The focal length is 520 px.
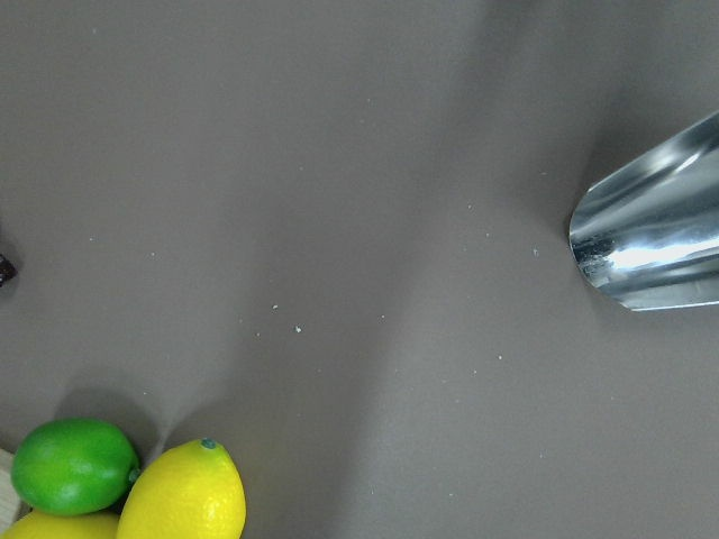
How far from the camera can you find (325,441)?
0.315m

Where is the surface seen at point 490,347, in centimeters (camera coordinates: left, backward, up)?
(-7.4, -29.8, -4.6)

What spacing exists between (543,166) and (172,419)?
0.269m

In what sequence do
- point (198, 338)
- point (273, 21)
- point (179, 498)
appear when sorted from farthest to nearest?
point (198, 338) → point (273, 21) → point (179, 498)

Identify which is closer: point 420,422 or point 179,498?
point 179,498

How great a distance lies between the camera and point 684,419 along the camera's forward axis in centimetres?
28.8

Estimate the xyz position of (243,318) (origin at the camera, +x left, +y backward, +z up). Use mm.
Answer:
(72, -316, -31)

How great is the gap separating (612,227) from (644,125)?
0.058 meters

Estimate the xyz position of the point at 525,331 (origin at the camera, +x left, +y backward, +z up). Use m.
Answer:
(-0.093, -0.295, -0.036)

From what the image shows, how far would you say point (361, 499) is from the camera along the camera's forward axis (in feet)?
1.034

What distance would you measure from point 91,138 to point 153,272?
91 millimetres

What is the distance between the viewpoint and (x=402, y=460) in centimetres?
31.0

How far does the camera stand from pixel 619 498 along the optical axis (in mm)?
296

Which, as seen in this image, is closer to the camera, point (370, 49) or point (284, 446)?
point (370, 49)

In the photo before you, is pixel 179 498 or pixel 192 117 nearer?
pixel 179 498

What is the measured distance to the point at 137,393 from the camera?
0.329 m

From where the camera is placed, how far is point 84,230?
1.065 feet

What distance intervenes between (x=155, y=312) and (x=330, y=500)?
0.158m

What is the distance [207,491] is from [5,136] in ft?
0.829

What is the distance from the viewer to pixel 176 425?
327 millimetres

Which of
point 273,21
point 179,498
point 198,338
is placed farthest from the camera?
point 198,338

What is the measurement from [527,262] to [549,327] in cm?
3.9

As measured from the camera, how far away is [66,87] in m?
0.319
